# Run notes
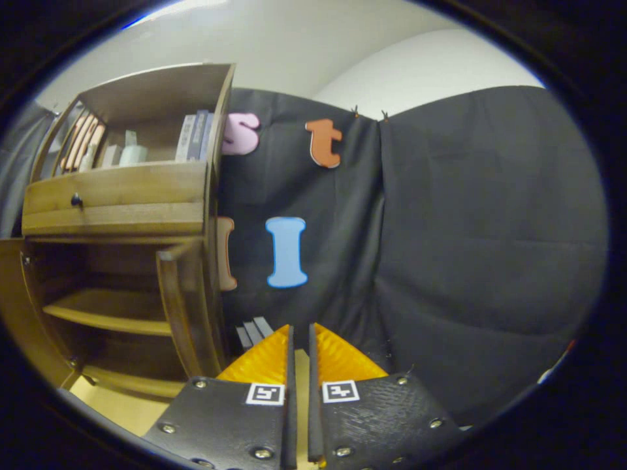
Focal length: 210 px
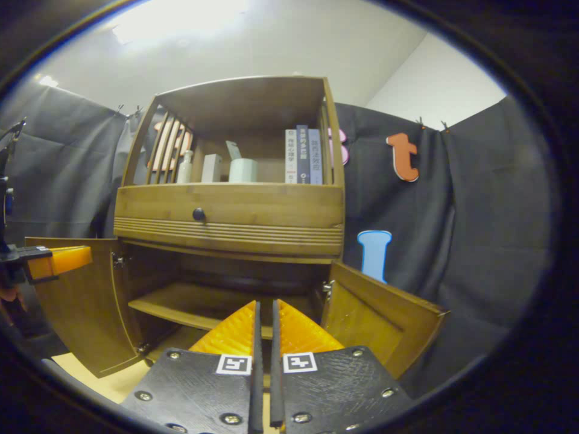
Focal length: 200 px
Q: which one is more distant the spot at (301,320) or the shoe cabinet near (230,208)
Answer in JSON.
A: {"result": "shoe cabinet near (230,208)"}
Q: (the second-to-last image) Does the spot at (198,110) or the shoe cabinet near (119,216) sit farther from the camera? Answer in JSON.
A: {"result": "spot at (198,110)"}
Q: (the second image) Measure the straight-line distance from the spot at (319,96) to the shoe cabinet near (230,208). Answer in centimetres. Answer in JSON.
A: {"result_cm": 46.6}
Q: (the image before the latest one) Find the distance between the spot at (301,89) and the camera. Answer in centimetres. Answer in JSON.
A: {"result_cm": 209.6}
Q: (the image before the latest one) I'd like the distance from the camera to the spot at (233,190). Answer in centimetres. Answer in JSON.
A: {"result_cm": 68.1}
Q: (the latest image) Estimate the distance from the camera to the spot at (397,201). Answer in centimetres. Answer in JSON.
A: {"result_cm": 74.3}
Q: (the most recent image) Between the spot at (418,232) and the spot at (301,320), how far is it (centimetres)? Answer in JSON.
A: {"result_cm": 82.9}
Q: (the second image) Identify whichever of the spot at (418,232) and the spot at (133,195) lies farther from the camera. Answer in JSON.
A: {"result": "spot at (418,232)"}
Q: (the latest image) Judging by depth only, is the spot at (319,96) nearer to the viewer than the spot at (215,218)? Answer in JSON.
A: {"result": false}
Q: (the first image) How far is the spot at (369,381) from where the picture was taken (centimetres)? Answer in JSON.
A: {"result_cm": 6.4}
